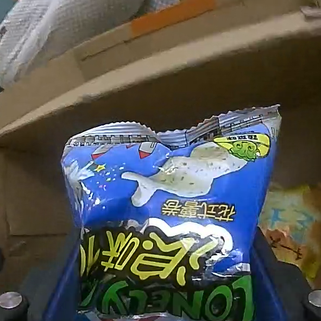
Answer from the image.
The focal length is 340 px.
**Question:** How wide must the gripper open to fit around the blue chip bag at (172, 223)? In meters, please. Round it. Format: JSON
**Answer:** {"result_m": 0.06}

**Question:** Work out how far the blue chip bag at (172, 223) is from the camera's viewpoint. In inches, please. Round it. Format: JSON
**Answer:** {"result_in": 4}

